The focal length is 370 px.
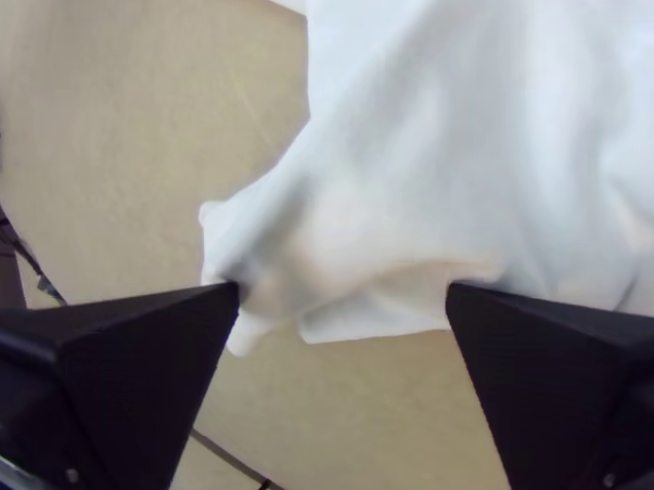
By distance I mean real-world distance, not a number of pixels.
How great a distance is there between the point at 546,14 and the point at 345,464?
24.0 cm

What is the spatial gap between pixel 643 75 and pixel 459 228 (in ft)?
0.27

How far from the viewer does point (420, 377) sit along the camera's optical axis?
15.7 centimetres

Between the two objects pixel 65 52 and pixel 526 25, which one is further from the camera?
pixel 65 52

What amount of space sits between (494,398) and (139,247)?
0.675 feet

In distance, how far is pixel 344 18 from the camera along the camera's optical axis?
0.312 feet

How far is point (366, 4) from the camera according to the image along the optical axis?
91 millimetres

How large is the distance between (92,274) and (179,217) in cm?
13.1

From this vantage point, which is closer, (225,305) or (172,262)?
(225,305)

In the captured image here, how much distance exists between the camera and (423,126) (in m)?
0.09

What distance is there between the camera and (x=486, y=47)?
0.280 feet

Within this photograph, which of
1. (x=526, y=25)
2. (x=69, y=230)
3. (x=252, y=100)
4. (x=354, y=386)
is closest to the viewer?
(x=526, y=25)

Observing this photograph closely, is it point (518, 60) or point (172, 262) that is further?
point (172, 262)

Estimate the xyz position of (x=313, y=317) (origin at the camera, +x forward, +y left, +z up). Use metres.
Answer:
(0.138, 0.005, -0.027)

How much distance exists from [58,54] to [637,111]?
348 mm

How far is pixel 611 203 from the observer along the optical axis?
8.5cm

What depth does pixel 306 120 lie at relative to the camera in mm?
139

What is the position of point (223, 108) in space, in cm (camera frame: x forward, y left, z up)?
(15.4, 4.7, 6.0)

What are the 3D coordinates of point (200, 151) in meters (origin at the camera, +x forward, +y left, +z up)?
(0.167, 0.061, 0.043)

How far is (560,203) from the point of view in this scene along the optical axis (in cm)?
8.9

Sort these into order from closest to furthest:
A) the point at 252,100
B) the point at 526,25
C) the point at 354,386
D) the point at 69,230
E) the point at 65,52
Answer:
the point at 526,25 < the point at 252,100 < the point at 354,386 < the point at 65,52 < the point at 69,230

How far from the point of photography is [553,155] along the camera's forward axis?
8.7 centimetres
